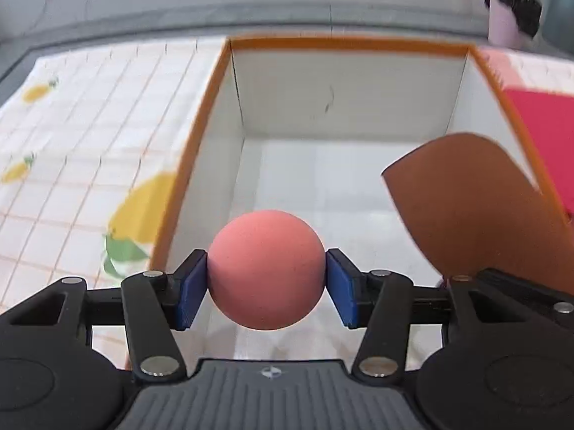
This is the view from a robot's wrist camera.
Query: What's the pink ball's width?
Result: 4.4 centimetres
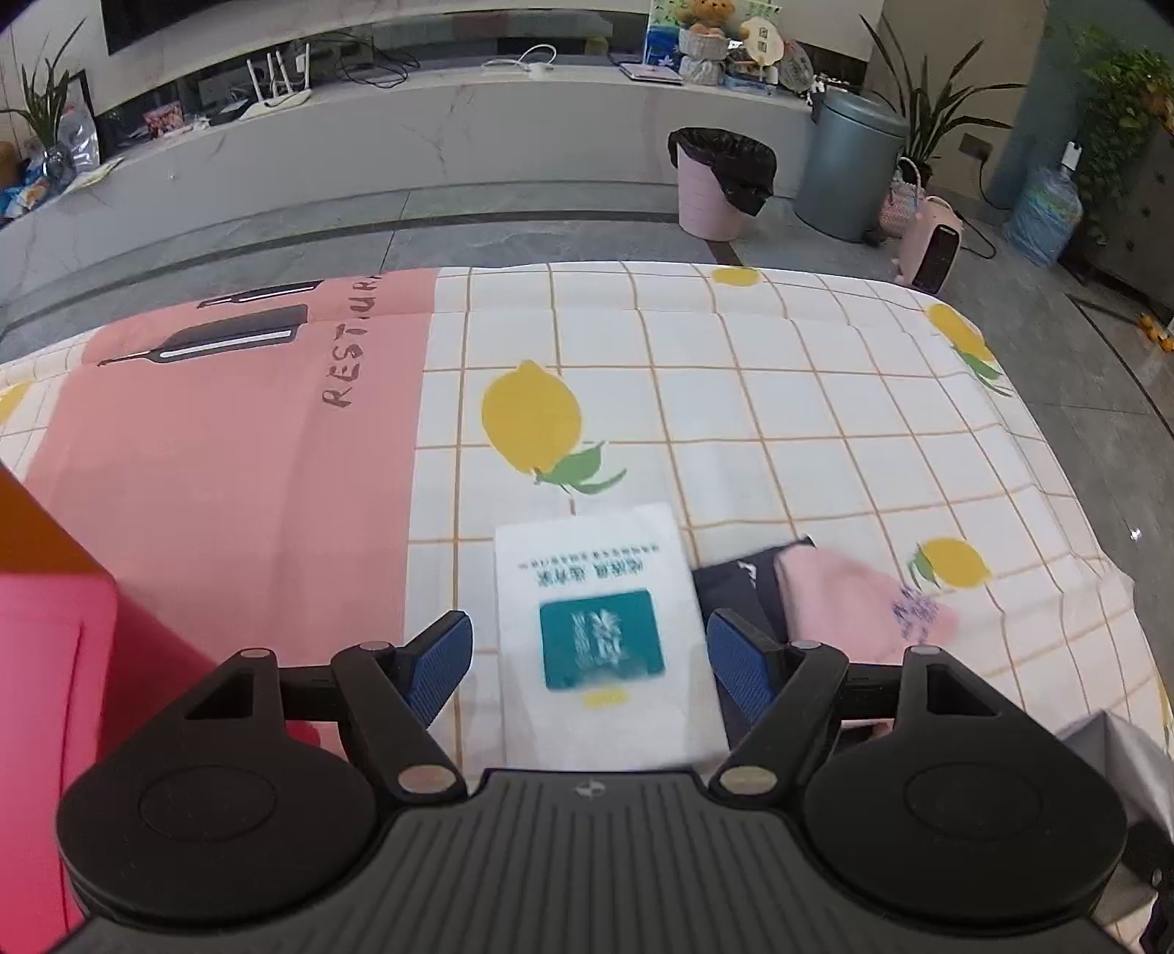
Query: What's the teal label's width?
Result: 3.8 centimetres
